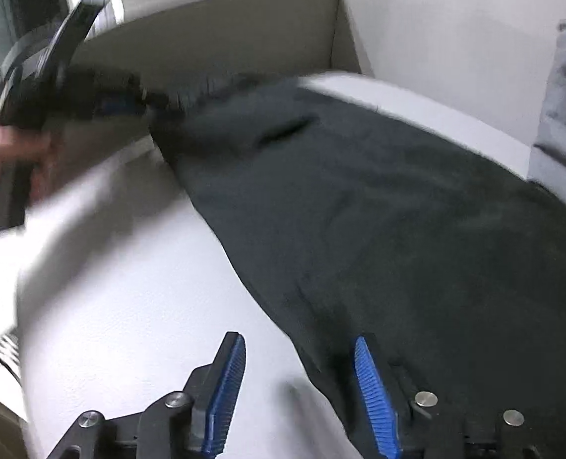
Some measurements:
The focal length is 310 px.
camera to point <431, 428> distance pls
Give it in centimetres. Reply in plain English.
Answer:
The distance from the camera to point <431, 428> is 6 centimetres.
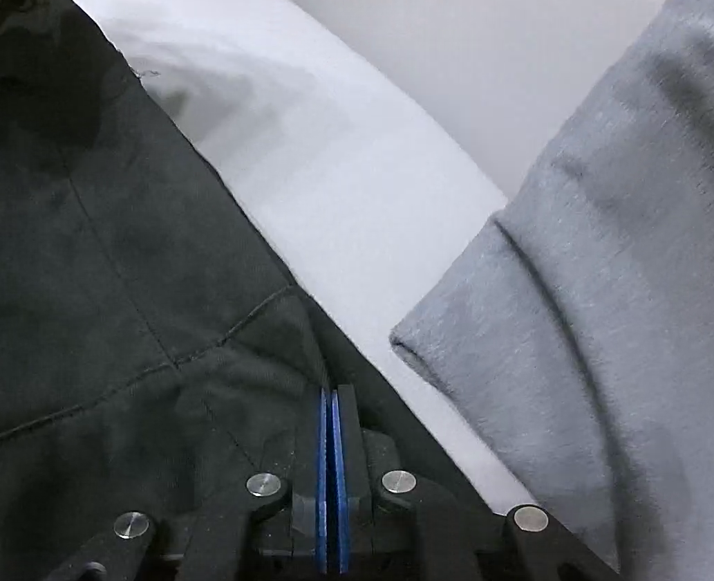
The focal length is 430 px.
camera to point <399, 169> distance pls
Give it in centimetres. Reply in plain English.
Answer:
The distance from the camera to point <399, 169> is 27 centimetres.
